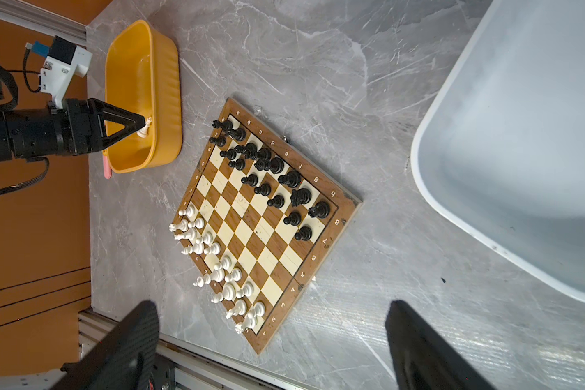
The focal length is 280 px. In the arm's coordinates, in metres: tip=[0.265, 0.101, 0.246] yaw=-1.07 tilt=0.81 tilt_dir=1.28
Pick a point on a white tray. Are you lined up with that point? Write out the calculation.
White tray: at (544, 144)
Spot straight below the gripper: (405, 223)
Gap right in the image ~ 0.106 m
Gap up in the image ~ 0.067 m
Image right, in the arm's axes = (cos(yaw), sin(yaw)) = (cos(-1.07), sin(-1.07)) = (0.480, -0.877)
Image up, in the arm's axes = (-sin(yaw), cos(yaw)) = (0.877, 0.480)
Move = gap right * image right + gap up * image up = 0.106 * (0.480, -0.877) + 0.067 * (0.877, 0.480) = (0.110, -0.061) m
Goal = tip + move = (0.265, 0.101) + (0.110, -0.061) = (0.375, 0.040) m
Length of the move = sqrt(0.110**2 + (-0.061)**2) = 0.126 m
Lined up (within 0.02 m)? 0.126 >= 0.02, so no
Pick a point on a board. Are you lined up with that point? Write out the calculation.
Board: at (278, 262)
Spot straight below the gripper: (405, 223)
Gap right in the image ~ -0.147 m
Gap up in the image ~ -0.056 m
Image right, in the arm's axes = (cos(yaw), sin(yaw)) = (cos(-1.07), sin(-1.07)) = (0.480, -0.877)
Image up, in the arm's axes = (-sin(yaw), cos(yaw)) = (0.877, 0.480)
Move = gap right * image right + gap up * image up = -0.147 * (0.480, -0.877) + (-0.056) * (0.877, 0.480) = (-0.120, 0.102) m
Goal = tip + move = (0.265, 0.101) + (-0.120, 0.102) = (0.145, 0.203) m
Length of the move = sqrt((-0.120)**2 + 0.102**2) = 0.157 m
Lined up (within 0.02 m)? 0.157 >= 0.02, so no
